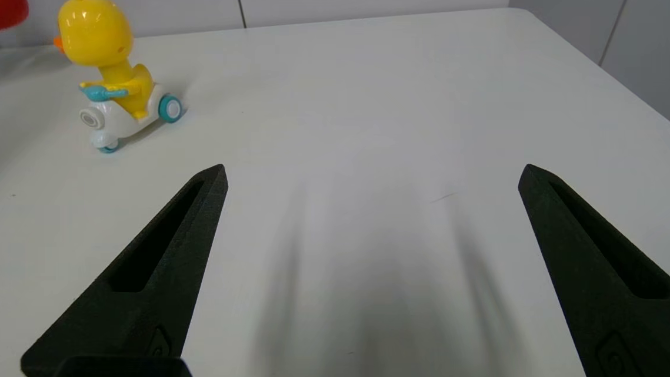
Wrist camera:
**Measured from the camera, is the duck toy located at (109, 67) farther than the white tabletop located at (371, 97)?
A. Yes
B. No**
B

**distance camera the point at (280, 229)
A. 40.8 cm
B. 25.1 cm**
B

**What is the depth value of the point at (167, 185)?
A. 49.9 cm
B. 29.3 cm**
B

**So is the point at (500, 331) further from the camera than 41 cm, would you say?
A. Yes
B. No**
B

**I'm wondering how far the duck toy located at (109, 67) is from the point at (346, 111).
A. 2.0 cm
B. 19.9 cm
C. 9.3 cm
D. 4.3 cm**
B

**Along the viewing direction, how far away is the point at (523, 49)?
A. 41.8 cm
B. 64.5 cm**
A

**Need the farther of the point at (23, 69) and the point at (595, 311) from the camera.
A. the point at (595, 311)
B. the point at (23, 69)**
B

